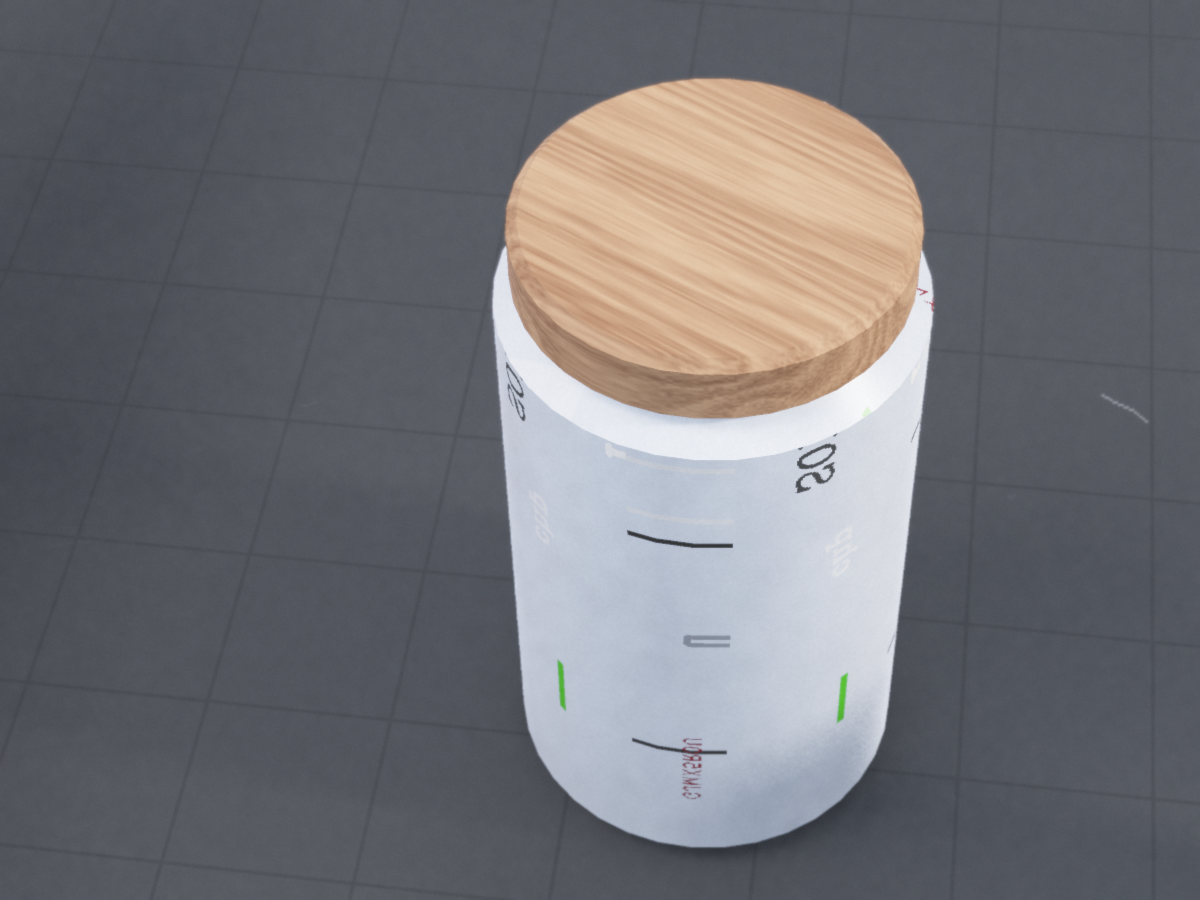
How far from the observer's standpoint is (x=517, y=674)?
55.4 cm

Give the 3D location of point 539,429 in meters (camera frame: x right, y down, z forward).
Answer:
(-0.011, -0.004, 0.440)

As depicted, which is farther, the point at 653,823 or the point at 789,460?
the point at 653,823

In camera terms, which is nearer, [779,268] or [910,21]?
[779,268]

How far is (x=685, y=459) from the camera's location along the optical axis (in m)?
0.424

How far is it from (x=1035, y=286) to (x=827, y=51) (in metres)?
0.101

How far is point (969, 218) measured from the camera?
2.108 ft

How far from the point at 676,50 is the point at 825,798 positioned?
0.813ft

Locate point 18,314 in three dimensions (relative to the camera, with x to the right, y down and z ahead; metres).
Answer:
(-0.145, -0.034, 0.628)

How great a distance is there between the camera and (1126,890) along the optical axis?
51.6 centimetres

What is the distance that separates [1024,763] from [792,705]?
77 millimetres

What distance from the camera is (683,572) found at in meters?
0.448

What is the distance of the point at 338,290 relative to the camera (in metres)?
0.631

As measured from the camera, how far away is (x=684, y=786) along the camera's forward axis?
1.645ft

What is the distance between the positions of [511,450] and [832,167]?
0.079 meters

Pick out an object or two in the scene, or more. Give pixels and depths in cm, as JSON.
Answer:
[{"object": "jar", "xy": [710, 451], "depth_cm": 42.3}]

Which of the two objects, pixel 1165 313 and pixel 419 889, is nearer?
pixel 419 889

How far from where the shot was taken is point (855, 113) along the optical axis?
0.669m
